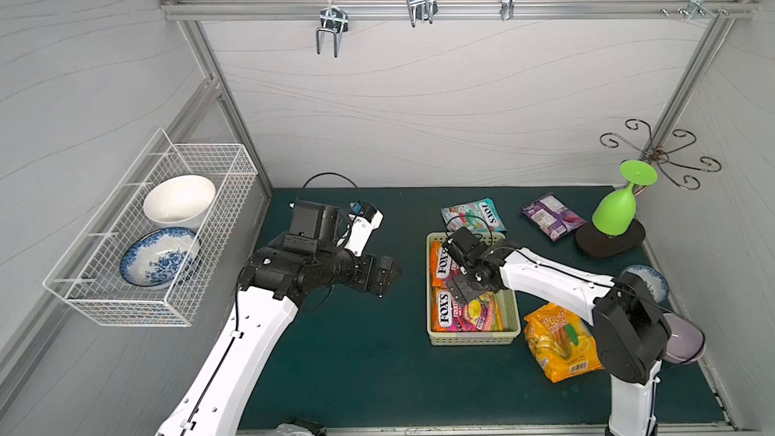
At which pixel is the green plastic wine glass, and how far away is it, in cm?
(614, 213), 87.3 cm
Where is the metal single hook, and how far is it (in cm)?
(506, 10), 80.3 cm
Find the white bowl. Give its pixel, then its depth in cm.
(179, 200), 78.0 cm
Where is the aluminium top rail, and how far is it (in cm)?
(423, 9), 79.0 cm
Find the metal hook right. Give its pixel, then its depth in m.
(696, 3), 0.794 m
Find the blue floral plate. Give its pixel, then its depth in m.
(156, 258), 0.662 m
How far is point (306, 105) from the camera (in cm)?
102.9
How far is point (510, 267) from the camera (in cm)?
63.5
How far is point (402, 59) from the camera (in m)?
0.940
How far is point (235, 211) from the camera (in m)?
0.742
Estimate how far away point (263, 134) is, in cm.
111.3
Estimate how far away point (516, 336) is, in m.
0.861
